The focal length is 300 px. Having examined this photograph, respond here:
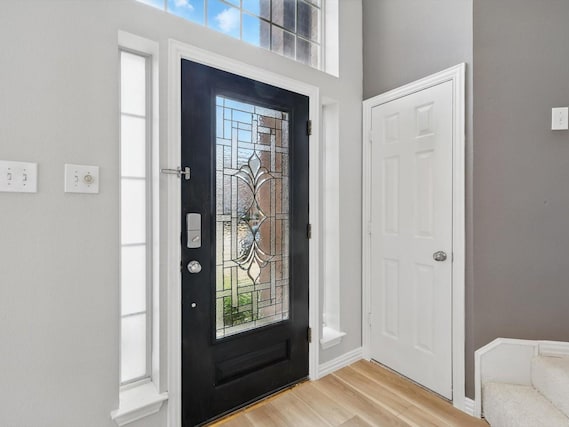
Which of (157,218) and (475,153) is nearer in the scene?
(157,218)

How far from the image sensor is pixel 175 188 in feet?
5.05

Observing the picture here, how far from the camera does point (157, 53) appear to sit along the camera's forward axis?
58.5 inches

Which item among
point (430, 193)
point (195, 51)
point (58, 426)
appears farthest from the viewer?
point (430, 193)

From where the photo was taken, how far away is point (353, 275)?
2.39m

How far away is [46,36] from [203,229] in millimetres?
1055

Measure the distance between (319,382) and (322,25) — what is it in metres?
2.60

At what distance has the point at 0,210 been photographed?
1.10 m

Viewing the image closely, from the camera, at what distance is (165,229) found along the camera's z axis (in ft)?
4.99

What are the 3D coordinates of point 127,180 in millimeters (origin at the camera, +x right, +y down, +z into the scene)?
(-810, -170, 1530)

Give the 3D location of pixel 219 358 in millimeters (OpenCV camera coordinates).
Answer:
(-371, 821, 1706)

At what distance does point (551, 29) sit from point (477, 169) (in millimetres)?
901

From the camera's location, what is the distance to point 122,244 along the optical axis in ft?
4.97

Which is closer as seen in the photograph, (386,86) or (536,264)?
(536,264)

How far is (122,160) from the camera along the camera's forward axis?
1512 mm

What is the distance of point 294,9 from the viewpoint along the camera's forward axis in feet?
7.15

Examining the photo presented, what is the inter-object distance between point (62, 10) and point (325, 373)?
98.8 inches

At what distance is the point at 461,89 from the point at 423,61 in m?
0.39

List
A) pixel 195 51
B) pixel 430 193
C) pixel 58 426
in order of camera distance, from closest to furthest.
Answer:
pixel 58 426, pixel 195 51, pixel 430 193

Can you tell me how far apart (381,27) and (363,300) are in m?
2.09

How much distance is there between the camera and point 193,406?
63.4 inches

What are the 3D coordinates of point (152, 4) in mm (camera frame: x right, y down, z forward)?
(-699, -1104, 1577)
